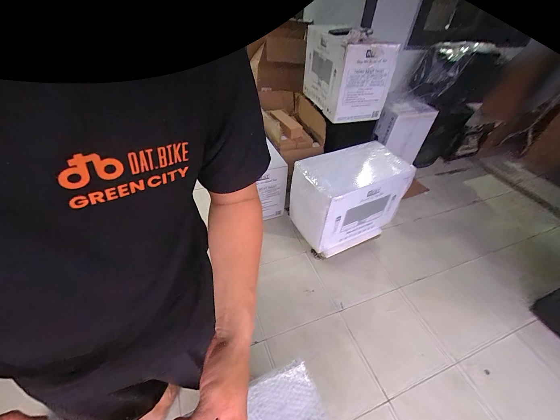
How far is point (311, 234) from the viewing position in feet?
4.59

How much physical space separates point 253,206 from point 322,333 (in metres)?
1.18

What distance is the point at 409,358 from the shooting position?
4.168 feet

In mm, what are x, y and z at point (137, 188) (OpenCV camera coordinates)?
(-130, -20, 233)

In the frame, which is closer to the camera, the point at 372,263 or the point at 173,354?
the point at 173,354

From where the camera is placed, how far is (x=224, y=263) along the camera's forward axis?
0.36 meters

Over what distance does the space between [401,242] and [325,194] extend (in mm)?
727

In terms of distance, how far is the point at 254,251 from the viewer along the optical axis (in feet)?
1.27

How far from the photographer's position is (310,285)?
4.879 feet

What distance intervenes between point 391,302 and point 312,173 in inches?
34.00

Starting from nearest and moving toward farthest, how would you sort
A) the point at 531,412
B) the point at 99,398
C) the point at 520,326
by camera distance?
1. the point at 99,398
2. the point at 531,412
3. the point at 520,326

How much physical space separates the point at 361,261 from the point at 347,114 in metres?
0.89

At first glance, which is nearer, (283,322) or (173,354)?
(173,354)

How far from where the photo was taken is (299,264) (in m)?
1.56

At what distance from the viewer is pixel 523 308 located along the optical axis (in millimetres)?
1433

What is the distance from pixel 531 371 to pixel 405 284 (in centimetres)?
61.7

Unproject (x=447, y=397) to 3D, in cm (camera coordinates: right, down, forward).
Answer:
(74.3, 83.0, 113.4)

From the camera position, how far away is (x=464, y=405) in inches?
43.41

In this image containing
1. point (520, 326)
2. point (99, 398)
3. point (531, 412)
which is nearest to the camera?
point (99, 398)

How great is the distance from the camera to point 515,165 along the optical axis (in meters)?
1.98

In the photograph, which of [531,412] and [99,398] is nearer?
[99,398]

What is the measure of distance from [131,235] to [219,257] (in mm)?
121

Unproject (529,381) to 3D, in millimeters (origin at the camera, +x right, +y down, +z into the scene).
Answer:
(1127, 775, 1158)
